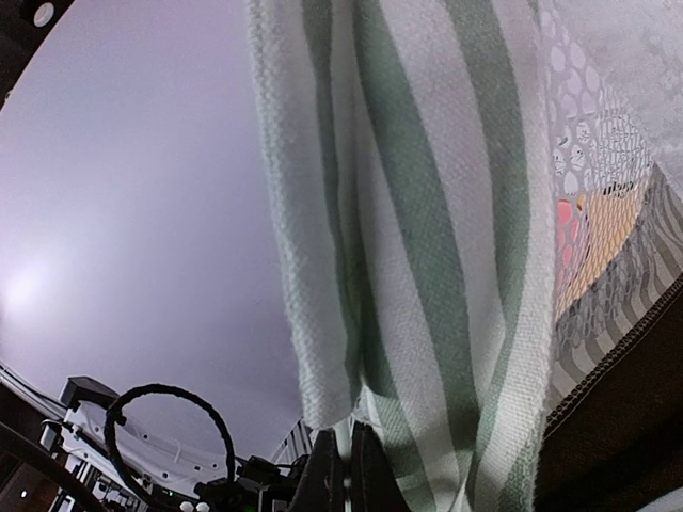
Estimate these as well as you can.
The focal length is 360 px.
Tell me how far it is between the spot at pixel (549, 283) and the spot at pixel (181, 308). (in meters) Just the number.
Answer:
0.684
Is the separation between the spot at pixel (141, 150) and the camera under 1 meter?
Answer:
yep
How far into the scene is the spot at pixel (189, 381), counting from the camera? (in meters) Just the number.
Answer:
0.666
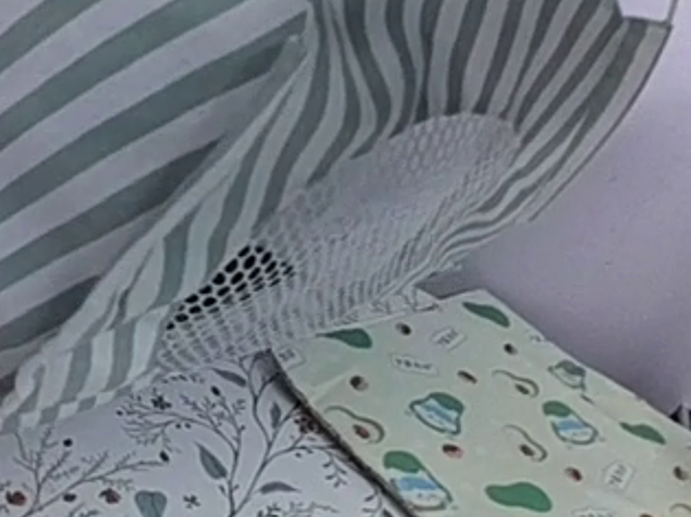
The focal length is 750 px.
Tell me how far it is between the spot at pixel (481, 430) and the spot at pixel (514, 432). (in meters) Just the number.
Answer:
0.034
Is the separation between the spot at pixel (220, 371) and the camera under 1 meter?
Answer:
yep
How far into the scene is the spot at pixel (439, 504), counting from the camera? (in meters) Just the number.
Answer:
0.491
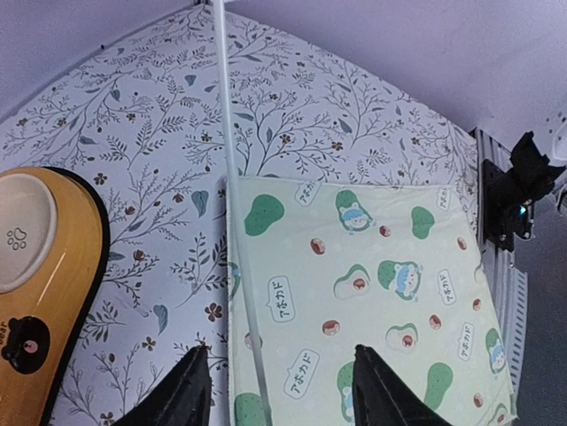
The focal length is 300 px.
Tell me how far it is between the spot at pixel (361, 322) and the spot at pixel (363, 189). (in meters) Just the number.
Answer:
0.165
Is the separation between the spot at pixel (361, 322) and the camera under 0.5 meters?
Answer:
yep
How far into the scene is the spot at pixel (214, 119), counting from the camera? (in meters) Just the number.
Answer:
0.392
